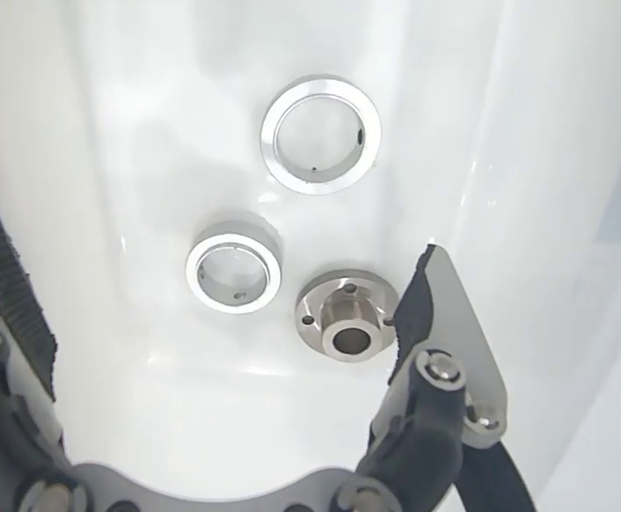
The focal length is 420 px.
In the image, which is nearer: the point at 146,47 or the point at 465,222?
the point at 146,47

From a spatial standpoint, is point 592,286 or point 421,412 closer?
point 421,412

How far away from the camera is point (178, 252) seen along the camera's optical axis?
0.723 ft

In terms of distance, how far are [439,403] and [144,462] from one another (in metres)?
0.311

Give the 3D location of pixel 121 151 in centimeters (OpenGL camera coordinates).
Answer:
(-9.0, 5.1, -18.9)

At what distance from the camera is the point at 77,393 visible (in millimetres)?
278

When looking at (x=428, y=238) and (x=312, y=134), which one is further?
(x=428, y=238)

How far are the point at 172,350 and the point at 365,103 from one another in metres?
0.183

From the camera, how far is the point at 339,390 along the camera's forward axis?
0.277 metres

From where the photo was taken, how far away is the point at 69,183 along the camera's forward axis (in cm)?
19.6

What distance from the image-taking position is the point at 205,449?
31.0 cm

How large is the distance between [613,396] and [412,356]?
26.3 cm

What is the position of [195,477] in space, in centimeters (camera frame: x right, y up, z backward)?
(-8.9, -17.6, -32.8)

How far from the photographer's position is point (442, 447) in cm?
7.9

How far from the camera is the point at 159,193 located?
0.201 metres

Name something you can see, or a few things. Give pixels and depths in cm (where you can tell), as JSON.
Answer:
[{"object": "smaller ring", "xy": [233, 274]}, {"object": "flanged hub", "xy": [346, 320], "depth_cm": 21.7}, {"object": "large ring", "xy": [321, 135]}]

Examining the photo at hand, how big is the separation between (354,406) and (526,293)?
4.75 inches

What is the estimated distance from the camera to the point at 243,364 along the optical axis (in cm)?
26.4
